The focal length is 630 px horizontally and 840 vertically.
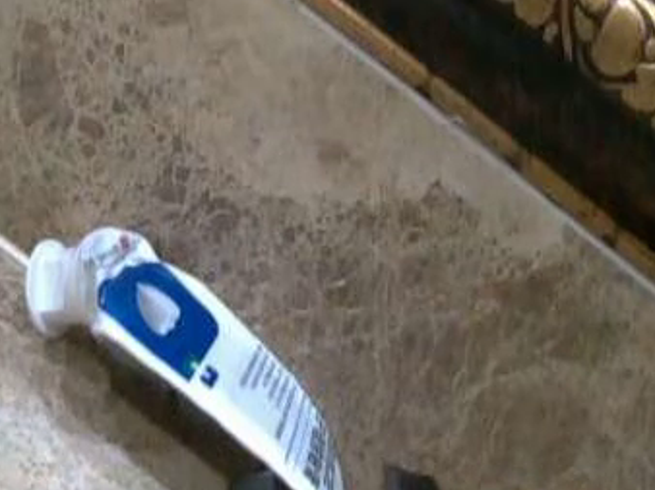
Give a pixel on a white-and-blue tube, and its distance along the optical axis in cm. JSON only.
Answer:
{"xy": [188, 353], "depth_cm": 21.1}

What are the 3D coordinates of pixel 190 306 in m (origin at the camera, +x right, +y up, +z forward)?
(-0.049, -0.017, 0.222)

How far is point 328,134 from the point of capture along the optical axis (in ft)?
0.742

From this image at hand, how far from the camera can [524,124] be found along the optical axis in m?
0.217

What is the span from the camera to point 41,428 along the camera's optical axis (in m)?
0.204

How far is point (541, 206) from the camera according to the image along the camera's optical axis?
0.222 m

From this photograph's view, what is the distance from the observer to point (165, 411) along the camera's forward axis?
240 millimetres

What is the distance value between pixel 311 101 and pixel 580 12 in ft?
0.289

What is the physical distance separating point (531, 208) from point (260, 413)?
10.8 cm

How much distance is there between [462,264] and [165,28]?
124 millimetres

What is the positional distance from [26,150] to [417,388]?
6.63 inches

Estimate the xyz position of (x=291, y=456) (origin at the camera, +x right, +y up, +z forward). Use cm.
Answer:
(-1.3, -5.5, 21.4)

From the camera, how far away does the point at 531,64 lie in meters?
0.206

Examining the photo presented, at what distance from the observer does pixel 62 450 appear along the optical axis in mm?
203

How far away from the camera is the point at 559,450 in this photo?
24.0cm
